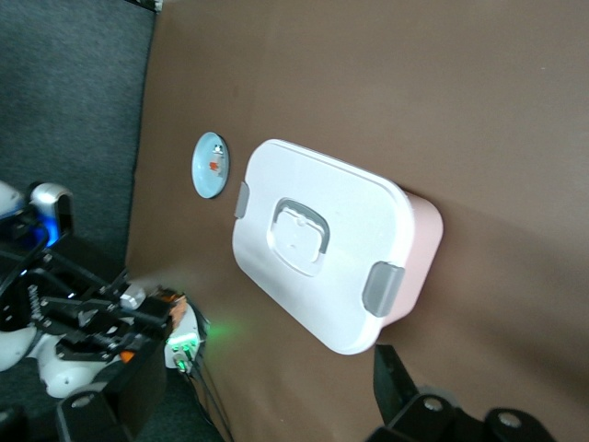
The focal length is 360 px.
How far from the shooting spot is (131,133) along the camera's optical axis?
4.868 feet

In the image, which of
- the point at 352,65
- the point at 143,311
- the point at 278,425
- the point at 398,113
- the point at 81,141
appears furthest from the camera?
the point at 81,141

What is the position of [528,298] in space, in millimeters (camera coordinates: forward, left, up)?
(436, -286, -94)

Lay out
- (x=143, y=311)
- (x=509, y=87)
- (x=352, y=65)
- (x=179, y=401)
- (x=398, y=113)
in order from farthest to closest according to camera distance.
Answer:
(x=179, y=401)
(x=352, y=65)
(x=398, y=113)
(x=509, y=87)
(x=143, y=311)

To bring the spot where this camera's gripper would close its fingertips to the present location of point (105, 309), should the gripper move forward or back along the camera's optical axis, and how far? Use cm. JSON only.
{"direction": "forward", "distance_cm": 16.5}

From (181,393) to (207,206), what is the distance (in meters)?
0.616

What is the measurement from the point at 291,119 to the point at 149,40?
985 millimetres

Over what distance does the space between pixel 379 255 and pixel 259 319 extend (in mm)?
511

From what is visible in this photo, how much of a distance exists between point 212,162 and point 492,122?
0.710 metres

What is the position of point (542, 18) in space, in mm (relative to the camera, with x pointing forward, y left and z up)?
(426, -296, 246)

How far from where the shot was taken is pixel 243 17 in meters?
0.908

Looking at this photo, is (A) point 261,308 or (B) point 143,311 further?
(A) point 261,308

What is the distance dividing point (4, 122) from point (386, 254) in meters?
1.441

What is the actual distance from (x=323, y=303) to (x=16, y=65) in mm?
1375

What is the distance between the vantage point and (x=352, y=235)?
1.462ft

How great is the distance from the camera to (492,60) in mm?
467

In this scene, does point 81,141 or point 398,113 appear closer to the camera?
point 398,113

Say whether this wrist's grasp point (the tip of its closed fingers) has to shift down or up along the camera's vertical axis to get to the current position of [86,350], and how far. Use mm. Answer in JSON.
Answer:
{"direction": "down", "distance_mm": 64}

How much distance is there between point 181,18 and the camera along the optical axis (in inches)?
46.48

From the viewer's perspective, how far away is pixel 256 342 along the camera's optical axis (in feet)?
2.832

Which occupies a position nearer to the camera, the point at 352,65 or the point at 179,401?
the point at 352,65

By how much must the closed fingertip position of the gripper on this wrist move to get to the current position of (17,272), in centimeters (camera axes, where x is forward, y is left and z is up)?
(13.3, 22.4, 1.8)

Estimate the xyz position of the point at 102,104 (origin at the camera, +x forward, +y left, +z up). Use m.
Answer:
(1.384, 0.761, 0.463)

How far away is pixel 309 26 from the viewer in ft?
2.388

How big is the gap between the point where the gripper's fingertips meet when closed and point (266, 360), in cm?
71.9

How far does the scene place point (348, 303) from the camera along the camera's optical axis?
45.0cm

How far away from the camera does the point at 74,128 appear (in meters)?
1.358
